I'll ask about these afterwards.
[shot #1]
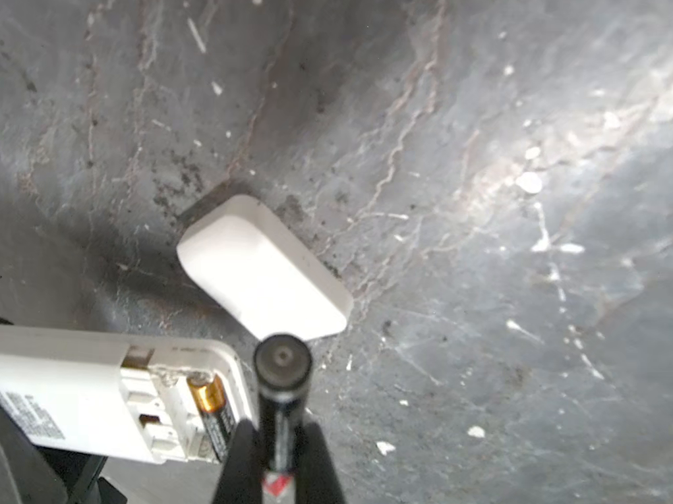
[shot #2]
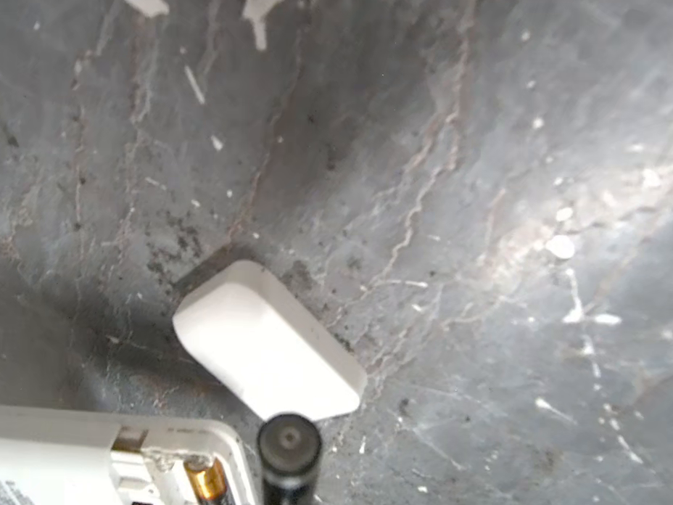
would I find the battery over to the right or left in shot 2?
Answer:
left
